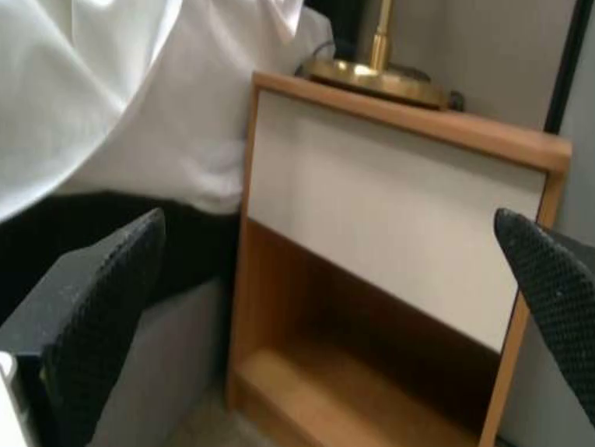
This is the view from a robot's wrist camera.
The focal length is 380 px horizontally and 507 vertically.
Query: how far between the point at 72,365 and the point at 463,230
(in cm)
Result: 38.4
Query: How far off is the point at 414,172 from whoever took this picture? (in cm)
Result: 41.3
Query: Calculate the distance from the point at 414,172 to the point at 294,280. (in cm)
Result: 37.1
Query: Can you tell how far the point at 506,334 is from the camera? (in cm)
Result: 39.5
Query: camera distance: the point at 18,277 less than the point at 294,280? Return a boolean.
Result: true
